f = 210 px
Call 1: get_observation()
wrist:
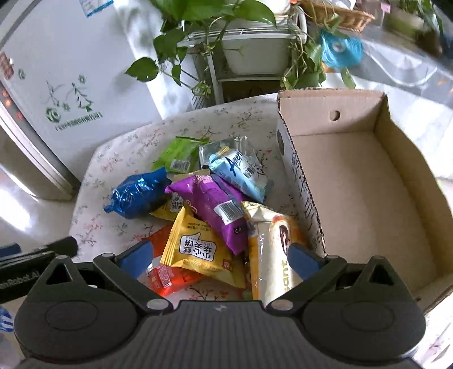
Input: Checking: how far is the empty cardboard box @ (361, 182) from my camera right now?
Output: 23.1 centimeters
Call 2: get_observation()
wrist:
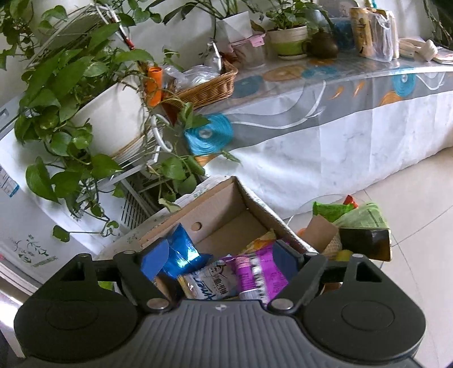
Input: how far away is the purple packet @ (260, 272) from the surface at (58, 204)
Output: 47.4 centimeters
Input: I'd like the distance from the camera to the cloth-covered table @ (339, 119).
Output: 43.6 centimeters
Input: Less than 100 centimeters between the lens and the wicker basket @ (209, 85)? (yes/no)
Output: yes
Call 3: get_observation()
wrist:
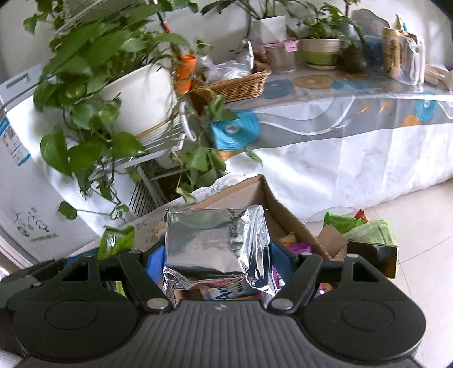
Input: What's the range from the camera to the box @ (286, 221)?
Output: 31.3 centimeters
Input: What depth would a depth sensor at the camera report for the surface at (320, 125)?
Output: 41.9 centimeters
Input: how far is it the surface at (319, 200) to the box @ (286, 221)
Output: 33.1 centimeters
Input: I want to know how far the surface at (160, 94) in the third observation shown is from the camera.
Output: 36.6 centimeters
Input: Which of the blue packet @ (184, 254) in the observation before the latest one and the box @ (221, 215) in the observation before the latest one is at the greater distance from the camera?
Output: the box
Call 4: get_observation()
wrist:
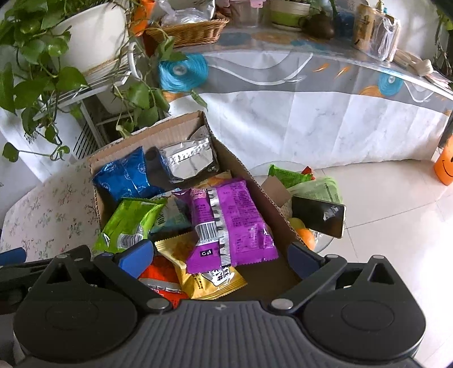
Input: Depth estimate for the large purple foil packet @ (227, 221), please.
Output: 20.1 centimeters
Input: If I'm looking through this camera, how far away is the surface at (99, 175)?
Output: 25.3 centimeters
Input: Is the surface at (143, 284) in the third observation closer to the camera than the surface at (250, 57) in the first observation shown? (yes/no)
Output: yes
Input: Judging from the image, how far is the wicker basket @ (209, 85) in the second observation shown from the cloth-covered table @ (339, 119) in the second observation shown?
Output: 32.2 centimeters
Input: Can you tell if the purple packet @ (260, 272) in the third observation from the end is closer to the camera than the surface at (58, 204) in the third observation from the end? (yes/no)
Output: yes
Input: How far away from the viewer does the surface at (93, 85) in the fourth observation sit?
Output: 30.1 centimeters
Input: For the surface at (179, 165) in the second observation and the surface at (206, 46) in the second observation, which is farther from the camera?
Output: the surface at (206, 46) in the second observation
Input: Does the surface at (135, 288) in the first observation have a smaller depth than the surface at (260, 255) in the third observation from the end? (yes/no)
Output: yes
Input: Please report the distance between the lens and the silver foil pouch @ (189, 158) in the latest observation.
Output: 30.6 centimeters
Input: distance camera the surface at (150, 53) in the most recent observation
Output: 40.7 centimeters
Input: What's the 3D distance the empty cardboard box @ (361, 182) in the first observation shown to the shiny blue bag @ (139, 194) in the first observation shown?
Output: 29.8 centimeters
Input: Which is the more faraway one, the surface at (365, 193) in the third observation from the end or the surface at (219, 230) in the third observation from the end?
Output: the surface at (365, 193) in the third observation from the end
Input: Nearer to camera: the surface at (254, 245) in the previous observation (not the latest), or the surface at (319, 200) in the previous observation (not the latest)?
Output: the surface at (254, 245) in the previous observation (not the latest)
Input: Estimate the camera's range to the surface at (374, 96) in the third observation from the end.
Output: 38.8 centimeters
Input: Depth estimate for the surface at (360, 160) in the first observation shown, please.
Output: 25.0 centimeters
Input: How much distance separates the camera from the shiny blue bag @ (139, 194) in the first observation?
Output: 26.7 centimeters
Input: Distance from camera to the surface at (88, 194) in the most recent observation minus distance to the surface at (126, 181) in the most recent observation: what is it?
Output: 8.8 centimeters
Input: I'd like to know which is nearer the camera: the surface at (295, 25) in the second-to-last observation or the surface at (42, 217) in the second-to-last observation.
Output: the surface at (42, 217) in the second-to-last observation
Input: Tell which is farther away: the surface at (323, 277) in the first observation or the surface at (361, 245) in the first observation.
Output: the surface at (361, 245) in the first observation
